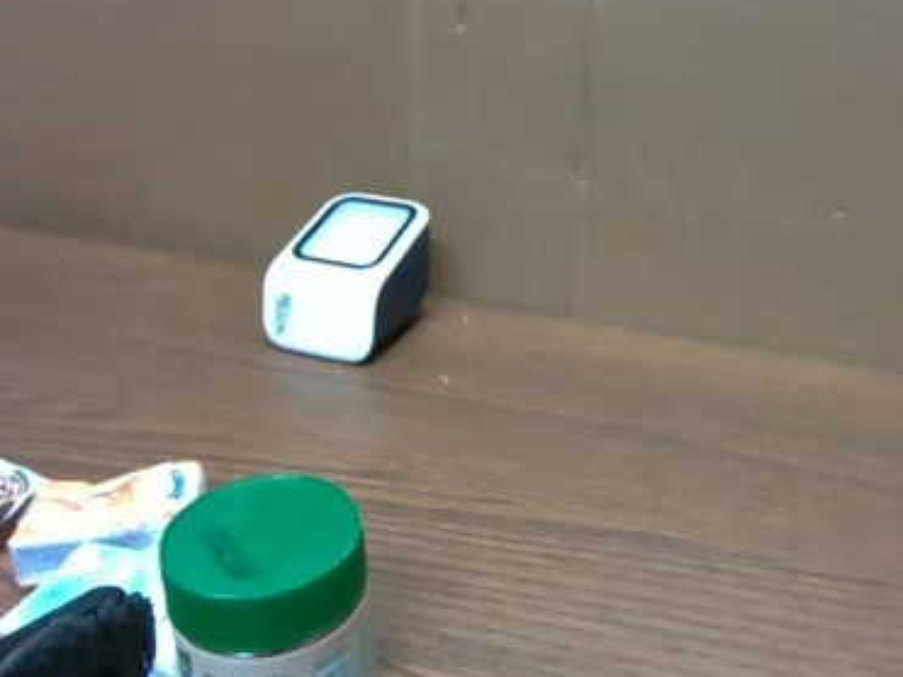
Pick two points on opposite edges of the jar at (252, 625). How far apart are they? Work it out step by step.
Physical size: about 5.8 cm
Edge pixels: (175, 634), (366, 613)
Apparent size = sqrt((366 - 175)^2 + (634 - 613)^2) = 192 px
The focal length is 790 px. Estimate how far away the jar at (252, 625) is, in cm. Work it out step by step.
Distance = focal length * physical size / apparent size = 790 * 5.8 / 192 = 23.9 cm
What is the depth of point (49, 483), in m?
0.38
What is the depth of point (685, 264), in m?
0.61
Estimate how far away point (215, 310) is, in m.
0.63
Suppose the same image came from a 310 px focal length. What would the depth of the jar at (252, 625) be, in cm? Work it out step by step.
Distance = focal length * physical size / apparent size = 310 * 5.8 / 192 = 9.4 cm
